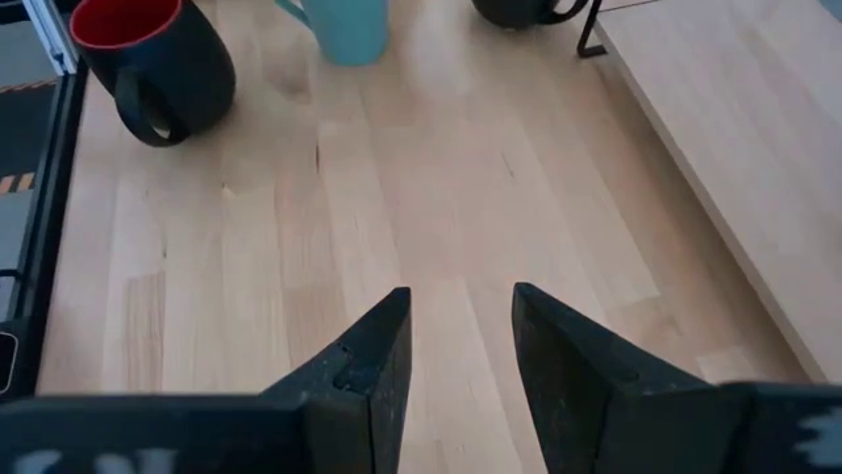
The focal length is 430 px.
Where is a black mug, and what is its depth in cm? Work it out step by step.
Location: (153, 52)
Edge pixels: (107, 89), (209, 24)
Size in pixels = sqrt((209 - 107)**2 + (89 - 24)**2) = 121 px
Actual size ~ 9.6 cm
Depth = focal length * actual size / size in pixels = 430 * 9.6 / 121 = 34.1 cm
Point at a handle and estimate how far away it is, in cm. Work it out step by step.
Location: (136, 99)
Edge pixels: (116, 83), (176, 144)
Size in pixels = sqrt((176 - 116)**2 + (144 - 83)**2) = 86 px
Actual size ~ 6.5 cm
Depth = focal length * actual size / size in pixels = 430 * 6.5 / 86 = 32.5 cm
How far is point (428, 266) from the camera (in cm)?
34.0
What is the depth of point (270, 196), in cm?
37.6
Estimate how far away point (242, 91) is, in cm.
43.3
